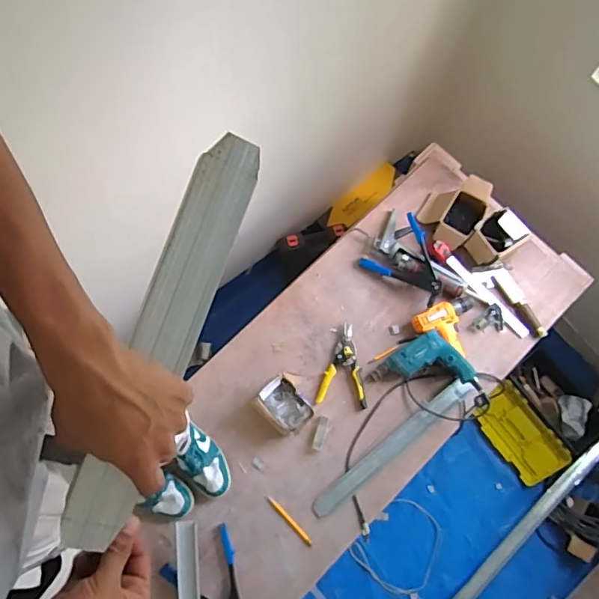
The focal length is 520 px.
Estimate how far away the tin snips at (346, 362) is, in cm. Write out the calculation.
Opposite edges: (344, 323), (363, 410)
Actual size ≈ 24.7 cm
Size in the image = √((363 − 344)² + (410 − 323)²) = 89 px
Depth = focal length × actual size ÷ size in the image = 520 × 24.7 ÷ 89 = 144.3 cm
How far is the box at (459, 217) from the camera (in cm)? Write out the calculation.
Opposite edges: (481, 178), (432, 239)
Actual size ≈ 23.0 cm
Size in the image = √((481 − 432)² + (239 − 178)²) = 78 px
Depth = focal length × actual size ÷ size in the image = 520 × 23.0 ÷ 78 = 153.3 cm
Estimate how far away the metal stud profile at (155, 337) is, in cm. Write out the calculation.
Opposite edges: (257, 145), (99, 551)
Actual size ≈ 36.0 cm
Size in the image = √((257 − 99)² + (551 − 145)²) = 436 px
Depth = focal length × actual size ÷ size in the image = 520 × 36.0 ÷ 436 = 42.9 cm
